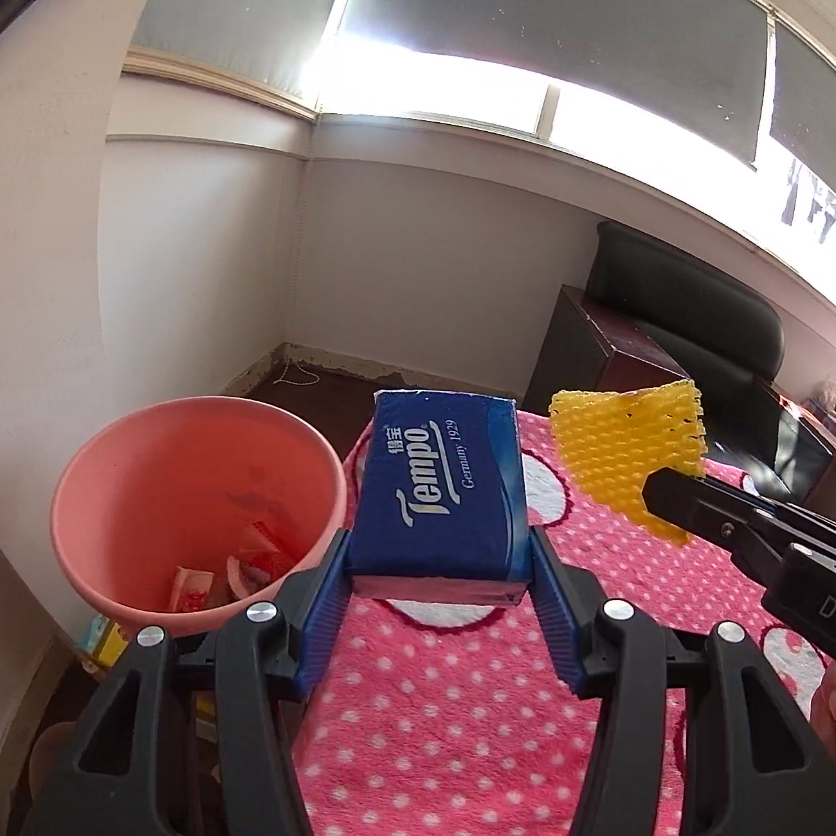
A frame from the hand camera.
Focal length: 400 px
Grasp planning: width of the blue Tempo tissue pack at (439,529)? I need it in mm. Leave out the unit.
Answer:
51
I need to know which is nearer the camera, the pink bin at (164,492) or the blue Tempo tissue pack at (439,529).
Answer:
blue Tempo tissue pack
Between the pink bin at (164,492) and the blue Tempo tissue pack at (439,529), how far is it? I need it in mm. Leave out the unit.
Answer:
329
